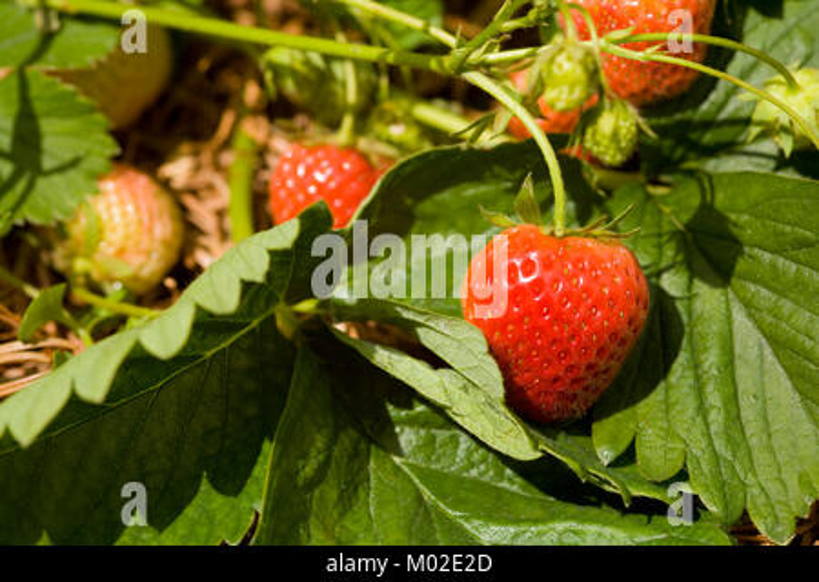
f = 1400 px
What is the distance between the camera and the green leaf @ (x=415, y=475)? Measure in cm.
27.0 centimeters
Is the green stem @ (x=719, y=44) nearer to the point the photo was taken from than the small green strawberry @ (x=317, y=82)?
Yes
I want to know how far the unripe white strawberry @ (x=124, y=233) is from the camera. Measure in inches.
12.0 inches
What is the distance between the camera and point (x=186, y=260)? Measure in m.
0.325 meters
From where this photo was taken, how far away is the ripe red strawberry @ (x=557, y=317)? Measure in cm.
24.7 centimeters
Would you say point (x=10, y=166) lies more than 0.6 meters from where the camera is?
No
